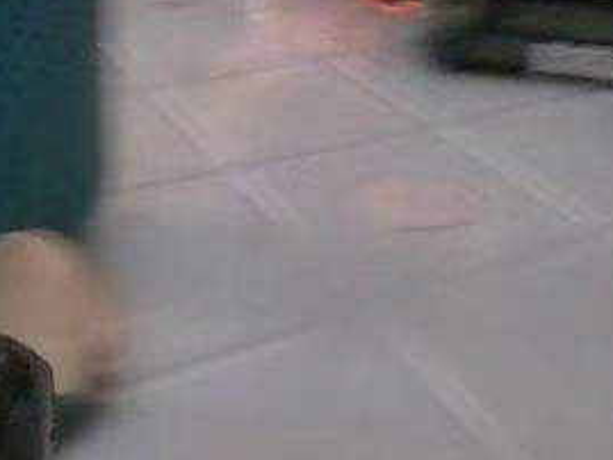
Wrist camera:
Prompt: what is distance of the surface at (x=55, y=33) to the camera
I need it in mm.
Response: 239 mm from the camera.

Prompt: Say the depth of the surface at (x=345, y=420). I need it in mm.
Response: Depth: 212 mm.

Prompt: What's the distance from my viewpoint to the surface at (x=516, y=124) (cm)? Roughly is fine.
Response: 41 cm from the camera.

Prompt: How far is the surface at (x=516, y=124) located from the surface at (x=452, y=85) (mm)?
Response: They're about 58 mm apart.

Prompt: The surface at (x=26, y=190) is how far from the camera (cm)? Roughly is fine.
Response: Looks like 25 cm.

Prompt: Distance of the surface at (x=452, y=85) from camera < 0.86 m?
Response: yep

